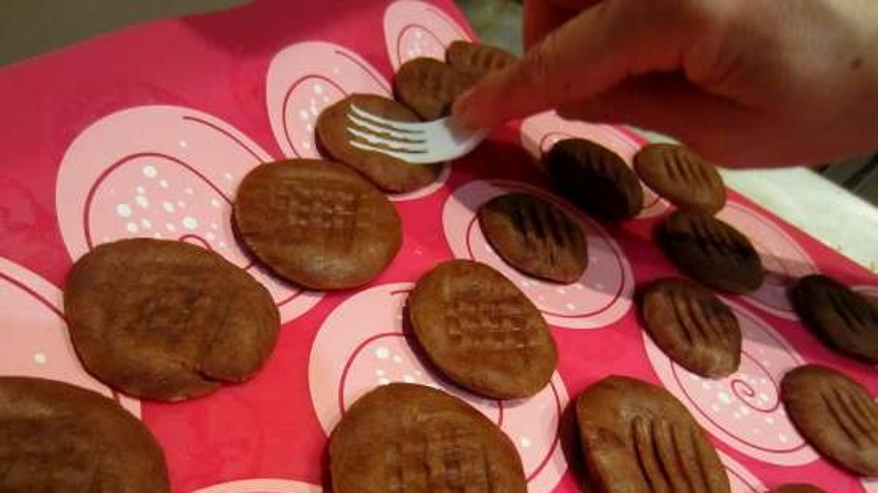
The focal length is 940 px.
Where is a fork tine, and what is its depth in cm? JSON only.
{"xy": [387, 131], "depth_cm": 32.9}
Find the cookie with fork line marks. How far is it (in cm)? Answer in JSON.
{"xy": [168, 318], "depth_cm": 25.0}
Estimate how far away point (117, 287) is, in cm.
24.8
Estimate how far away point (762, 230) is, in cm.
39.5
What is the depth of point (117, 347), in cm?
23.9
